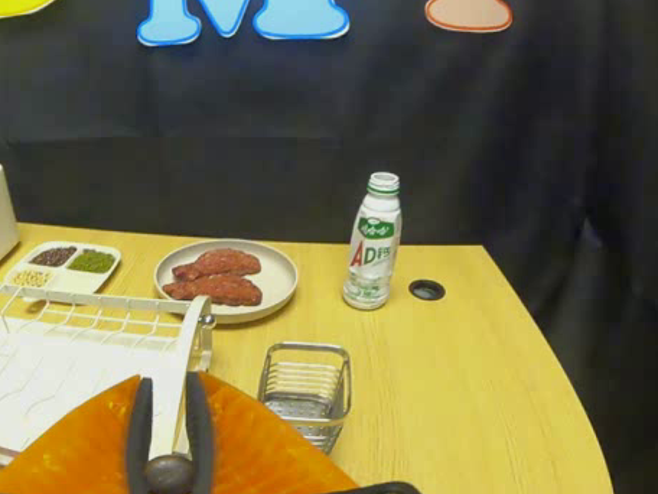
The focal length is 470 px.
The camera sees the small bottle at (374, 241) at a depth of 23.0 inches.
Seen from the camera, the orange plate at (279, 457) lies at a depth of 4.0 inches.
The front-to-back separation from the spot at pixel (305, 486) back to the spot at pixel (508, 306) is 22.4 inches.
